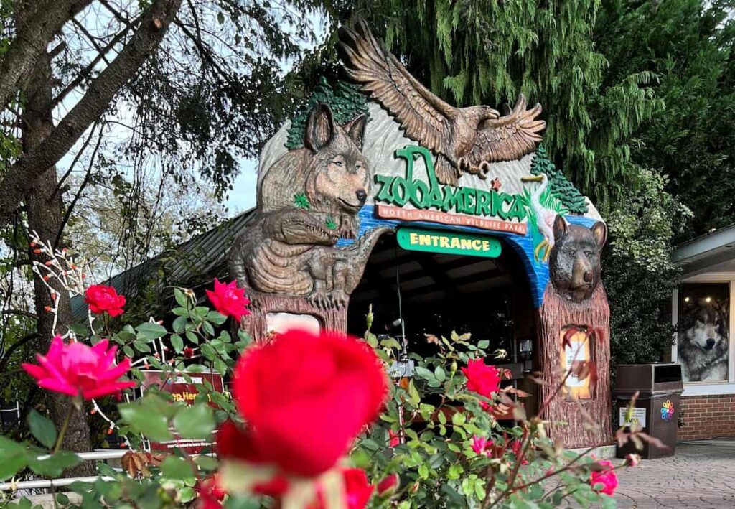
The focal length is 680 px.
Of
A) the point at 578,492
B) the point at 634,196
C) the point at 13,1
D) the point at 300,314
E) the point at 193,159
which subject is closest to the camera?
the point at 578,492

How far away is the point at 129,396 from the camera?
90.3 inches

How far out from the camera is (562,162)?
957cm

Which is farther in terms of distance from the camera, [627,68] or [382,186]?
[627,68]

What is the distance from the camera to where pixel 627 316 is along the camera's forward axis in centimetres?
961

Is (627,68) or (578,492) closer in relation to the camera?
(578,492)

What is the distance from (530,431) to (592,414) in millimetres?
6996

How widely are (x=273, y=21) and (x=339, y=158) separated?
7.62 ft

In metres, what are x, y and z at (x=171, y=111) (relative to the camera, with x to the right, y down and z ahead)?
(-2.11, -1.53, 7.28)

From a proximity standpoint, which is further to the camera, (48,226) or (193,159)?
(193,159)

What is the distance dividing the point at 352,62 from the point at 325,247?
70.4 inches

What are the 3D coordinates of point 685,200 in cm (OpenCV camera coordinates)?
(529, -90, 1128)

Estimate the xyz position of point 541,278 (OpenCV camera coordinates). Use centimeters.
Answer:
(197, 28, 766)

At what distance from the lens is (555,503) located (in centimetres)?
149

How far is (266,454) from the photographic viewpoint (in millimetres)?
359

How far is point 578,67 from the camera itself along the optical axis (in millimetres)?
8836

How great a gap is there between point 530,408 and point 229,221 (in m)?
4.22

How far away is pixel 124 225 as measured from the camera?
671 cm

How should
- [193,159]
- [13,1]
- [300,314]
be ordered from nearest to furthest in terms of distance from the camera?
1. [13,1]
2. [300,314]
3. [193,159]

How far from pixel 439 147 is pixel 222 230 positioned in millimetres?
2778

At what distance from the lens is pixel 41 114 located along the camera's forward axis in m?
5.33

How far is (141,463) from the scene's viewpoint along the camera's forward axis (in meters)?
1.71

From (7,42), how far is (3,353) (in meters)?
2.99
